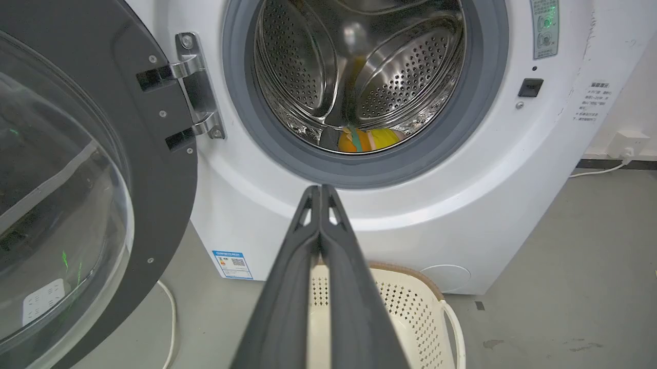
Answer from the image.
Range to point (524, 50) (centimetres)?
28.1 cm
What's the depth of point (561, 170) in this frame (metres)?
0.345 m
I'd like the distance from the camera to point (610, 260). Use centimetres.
63.4 cm
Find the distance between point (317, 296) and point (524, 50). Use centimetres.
52.2 cm
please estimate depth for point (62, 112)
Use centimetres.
23.1 cm
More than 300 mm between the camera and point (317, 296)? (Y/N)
Y
